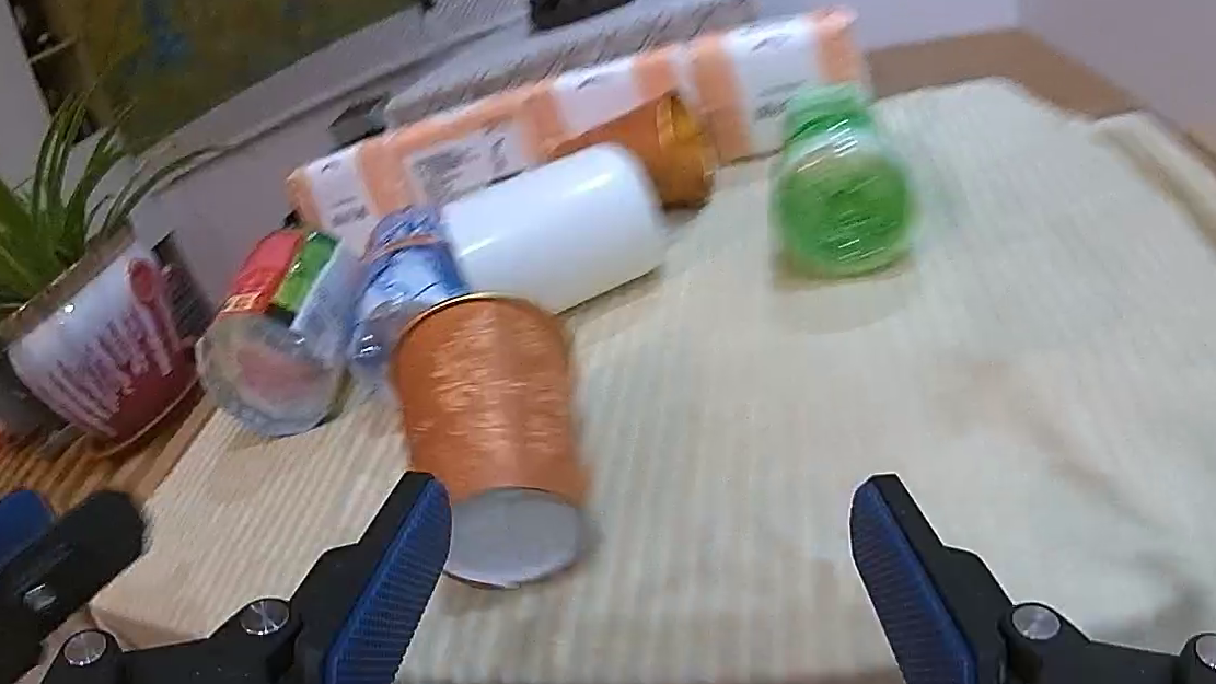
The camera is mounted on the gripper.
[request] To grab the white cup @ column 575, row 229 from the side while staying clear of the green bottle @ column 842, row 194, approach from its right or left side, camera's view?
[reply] left
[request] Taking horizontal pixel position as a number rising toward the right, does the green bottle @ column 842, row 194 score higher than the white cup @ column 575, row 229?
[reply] yes
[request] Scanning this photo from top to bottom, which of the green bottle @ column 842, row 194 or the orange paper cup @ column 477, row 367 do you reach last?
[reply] the orange paper cup
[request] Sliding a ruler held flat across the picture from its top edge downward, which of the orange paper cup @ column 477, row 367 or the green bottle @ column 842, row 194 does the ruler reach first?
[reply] the green bottle
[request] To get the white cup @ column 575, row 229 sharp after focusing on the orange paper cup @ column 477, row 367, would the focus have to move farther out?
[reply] yes
